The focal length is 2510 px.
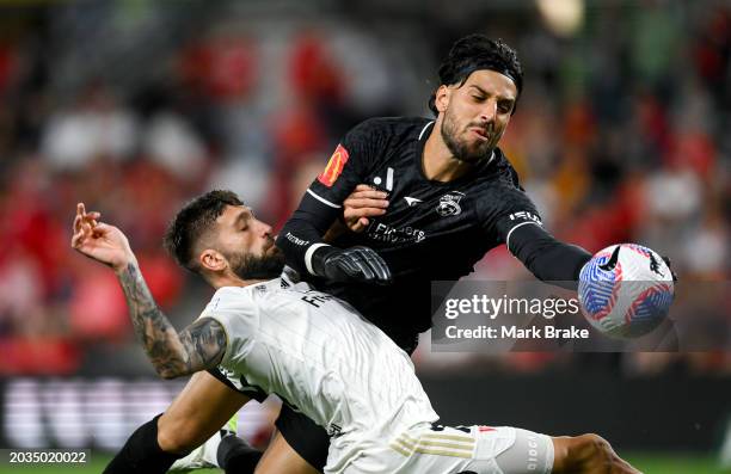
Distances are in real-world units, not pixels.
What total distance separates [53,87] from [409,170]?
16.9 m

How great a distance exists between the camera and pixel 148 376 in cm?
1931

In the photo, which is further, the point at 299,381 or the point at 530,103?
the point at 530,103

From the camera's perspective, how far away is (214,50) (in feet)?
94.3

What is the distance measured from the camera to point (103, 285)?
2314 cm

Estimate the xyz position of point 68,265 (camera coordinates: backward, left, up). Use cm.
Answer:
(-2370, 280, -27)

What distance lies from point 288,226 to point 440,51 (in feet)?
53.2

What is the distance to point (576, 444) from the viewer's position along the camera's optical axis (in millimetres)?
10570

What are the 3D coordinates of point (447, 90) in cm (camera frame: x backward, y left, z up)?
(-1197, -39, 70)

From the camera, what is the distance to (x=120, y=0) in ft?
95.3

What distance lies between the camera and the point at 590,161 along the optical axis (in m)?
24.9

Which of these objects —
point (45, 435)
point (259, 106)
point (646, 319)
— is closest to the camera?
point (646, 319)

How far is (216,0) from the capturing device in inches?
1156

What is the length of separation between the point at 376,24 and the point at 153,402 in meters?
10.3

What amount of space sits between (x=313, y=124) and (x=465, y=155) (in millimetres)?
15329

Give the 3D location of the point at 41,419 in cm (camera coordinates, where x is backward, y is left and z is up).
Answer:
(-1919, 248, -140)

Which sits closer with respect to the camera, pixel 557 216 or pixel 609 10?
pixel 557 216

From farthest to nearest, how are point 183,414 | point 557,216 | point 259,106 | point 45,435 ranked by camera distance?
point 259,106, point 557,216, point 45,435, point 183,414

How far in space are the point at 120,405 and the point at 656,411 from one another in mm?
4100

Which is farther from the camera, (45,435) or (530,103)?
(530,103)

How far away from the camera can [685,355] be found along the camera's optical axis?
64.3ft

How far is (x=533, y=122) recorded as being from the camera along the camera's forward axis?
25.6 meters

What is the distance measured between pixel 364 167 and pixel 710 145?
13.3 meters
